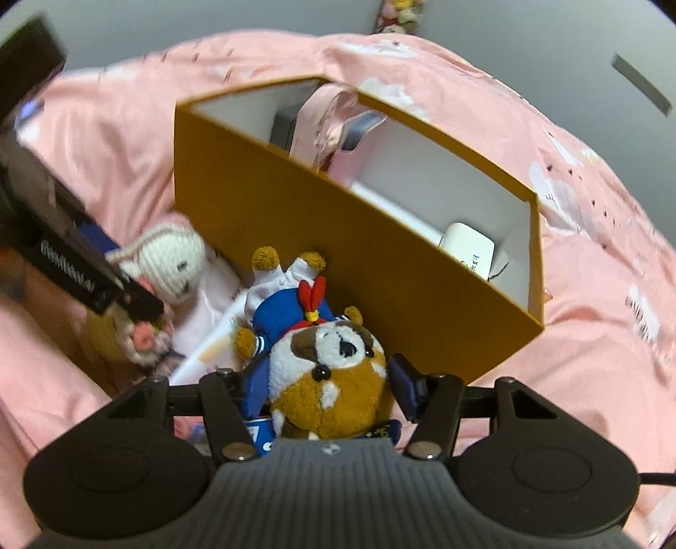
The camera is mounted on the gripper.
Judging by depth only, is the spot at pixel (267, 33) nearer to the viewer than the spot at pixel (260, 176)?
No
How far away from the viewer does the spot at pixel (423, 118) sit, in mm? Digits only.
408
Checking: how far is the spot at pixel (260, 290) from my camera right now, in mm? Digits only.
160
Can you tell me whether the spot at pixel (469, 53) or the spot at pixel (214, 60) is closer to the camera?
spot at pixel (214, 60)
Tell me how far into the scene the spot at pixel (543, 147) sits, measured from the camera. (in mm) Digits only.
429
